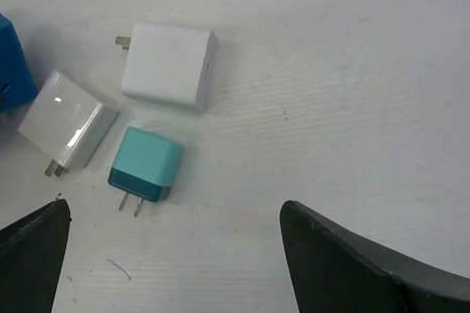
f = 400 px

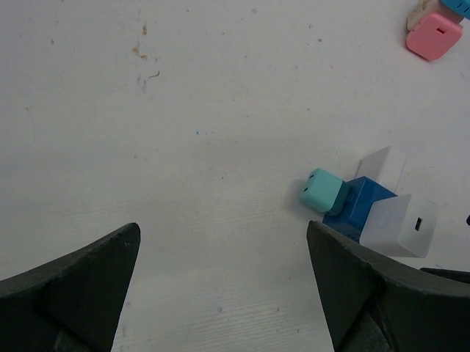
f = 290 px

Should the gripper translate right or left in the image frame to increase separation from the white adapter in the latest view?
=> left
